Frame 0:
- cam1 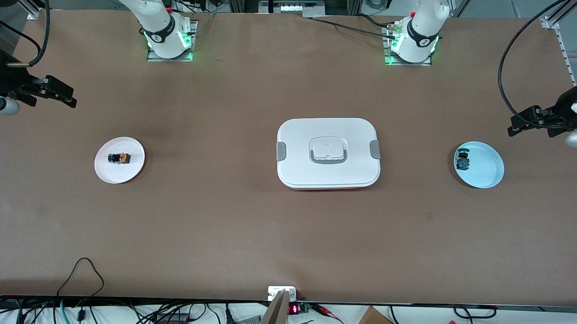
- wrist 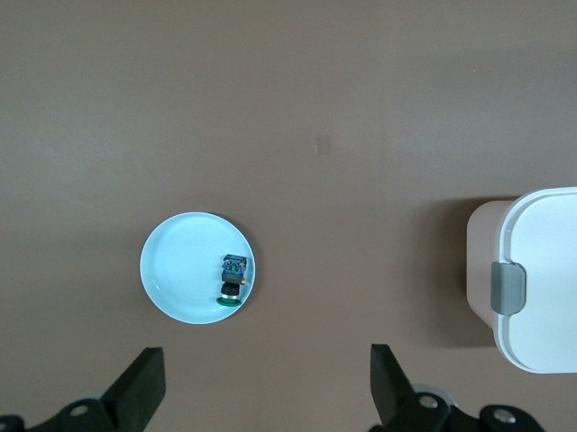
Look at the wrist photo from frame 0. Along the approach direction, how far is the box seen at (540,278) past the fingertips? 26.2 cm.
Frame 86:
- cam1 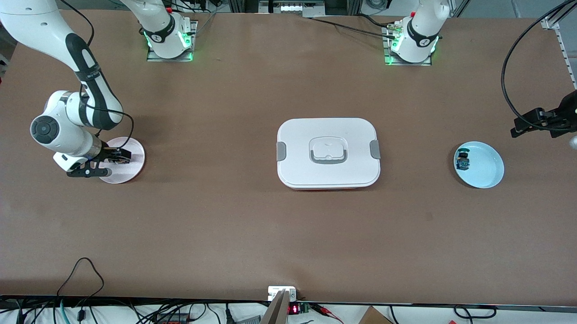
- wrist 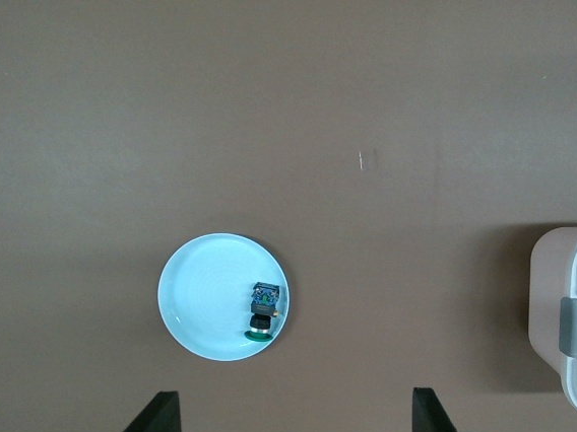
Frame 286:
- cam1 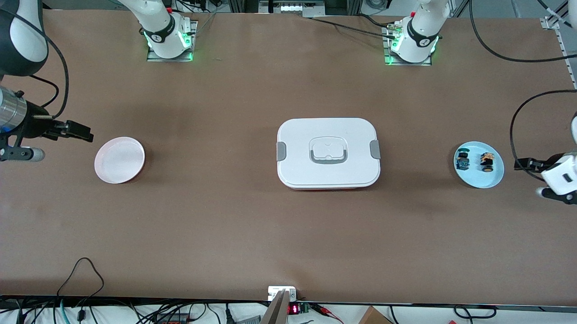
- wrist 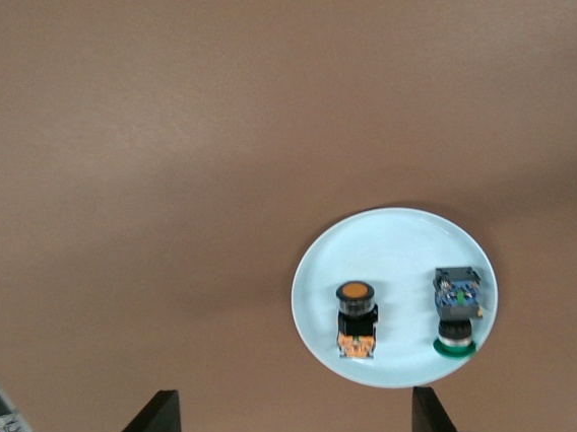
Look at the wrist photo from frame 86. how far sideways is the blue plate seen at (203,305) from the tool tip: 16.3 cm left.
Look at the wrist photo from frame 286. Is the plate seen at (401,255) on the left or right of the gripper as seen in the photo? Right.
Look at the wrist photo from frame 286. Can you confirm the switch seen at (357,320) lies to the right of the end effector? Yes.
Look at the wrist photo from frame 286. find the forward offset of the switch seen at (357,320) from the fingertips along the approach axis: 18.5 cm.
